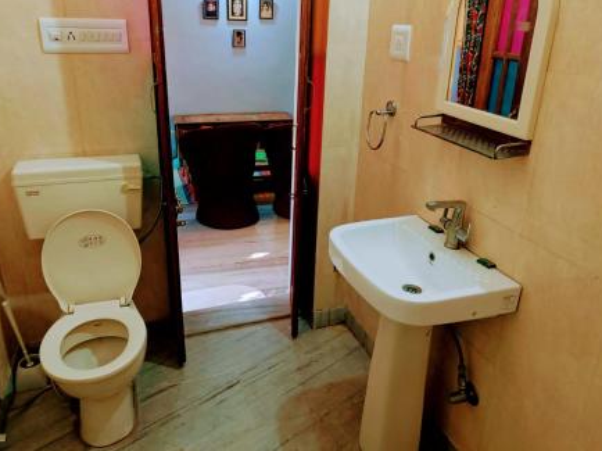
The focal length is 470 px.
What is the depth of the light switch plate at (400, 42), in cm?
178.2
